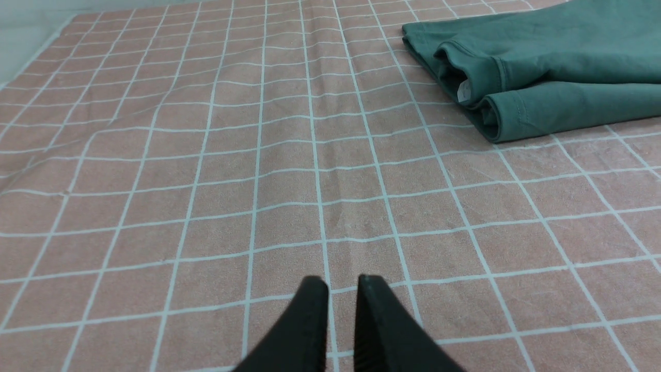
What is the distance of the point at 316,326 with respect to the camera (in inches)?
3.49

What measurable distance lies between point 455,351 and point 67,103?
1.498 feet

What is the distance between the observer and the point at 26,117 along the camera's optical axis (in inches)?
18.69

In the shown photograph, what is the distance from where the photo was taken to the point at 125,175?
1.245 ft

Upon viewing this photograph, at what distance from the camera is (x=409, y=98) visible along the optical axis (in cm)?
44.1

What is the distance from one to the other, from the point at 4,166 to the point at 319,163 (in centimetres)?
27.8

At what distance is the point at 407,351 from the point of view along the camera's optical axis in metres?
0.08

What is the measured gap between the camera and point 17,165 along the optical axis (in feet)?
1.34

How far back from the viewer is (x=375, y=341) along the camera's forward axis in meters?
0.09

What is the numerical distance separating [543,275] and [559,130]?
154mm

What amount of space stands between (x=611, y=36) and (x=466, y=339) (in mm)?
360

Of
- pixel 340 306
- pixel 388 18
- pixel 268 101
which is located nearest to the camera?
pixel 340 306

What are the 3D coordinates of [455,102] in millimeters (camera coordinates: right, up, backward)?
(110, 81, -421)

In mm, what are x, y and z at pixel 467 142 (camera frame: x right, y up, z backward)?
(110, 41, -384)

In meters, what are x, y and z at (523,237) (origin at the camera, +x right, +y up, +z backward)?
(0.122, -0.029, -0.300)

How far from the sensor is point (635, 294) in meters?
0.26

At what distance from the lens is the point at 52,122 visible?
462 mm

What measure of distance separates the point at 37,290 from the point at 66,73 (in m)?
0.35

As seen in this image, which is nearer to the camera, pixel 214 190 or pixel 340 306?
pixel 340 306

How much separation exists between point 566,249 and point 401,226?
10.2 centimetres

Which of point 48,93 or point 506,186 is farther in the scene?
point 48,93

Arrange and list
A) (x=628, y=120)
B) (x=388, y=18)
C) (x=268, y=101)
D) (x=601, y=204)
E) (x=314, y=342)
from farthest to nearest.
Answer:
1. (x=388, y=18)
2. (x=268, y=101)
3. (x=628, y=120)
4. (x=601, y=204)
5. (x=314, y=342)

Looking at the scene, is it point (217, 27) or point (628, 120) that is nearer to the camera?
point (628, 120)
